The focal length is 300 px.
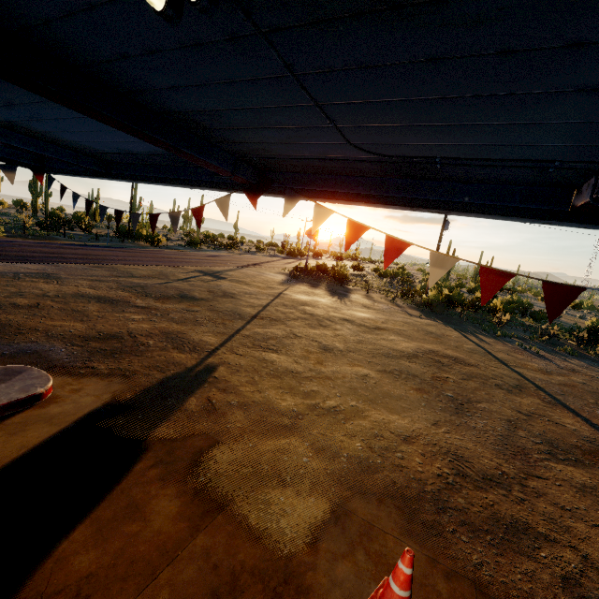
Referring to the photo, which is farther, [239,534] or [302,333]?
[302,333]

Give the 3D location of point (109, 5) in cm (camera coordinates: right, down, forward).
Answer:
(-88, -137, 140)

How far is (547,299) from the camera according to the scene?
269cm

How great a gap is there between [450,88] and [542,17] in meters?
0.51

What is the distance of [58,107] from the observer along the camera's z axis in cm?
300

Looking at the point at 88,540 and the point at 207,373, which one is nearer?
the point at 88,540

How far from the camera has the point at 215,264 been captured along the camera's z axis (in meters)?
25.2

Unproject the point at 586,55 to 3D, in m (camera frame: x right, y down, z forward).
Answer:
(1.14, -0.97, 1.19)

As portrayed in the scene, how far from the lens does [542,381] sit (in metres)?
11.2

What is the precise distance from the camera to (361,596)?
3.08 metres

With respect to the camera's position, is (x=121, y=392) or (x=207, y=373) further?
(x=207, y=373)

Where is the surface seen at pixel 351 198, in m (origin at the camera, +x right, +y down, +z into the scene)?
(0.61, -1.19, 3.53)

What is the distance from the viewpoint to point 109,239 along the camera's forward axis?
99.7ft

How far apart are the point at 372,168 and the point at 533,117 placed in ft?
5.26

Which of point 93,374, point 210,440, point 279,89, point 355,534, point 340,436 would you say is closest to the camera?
point 279,89

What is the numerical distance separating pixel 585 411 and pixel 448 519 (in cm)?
816

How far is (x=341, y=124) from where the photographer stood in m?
2.23

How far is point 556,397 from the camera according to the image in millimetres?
9844

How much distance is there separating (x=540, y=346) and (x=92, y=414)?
2173 cm

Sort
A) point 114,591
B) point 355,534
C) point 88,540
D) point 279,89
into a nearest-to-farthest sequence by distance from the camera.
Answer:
point 279,89, point 114,591, point 88,540, point 355,534

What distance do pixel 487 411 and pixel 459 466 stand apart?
10.6 feet

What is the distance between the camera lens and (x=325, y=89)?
1782 millimetres

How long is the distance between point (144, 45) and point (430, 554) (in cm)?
562
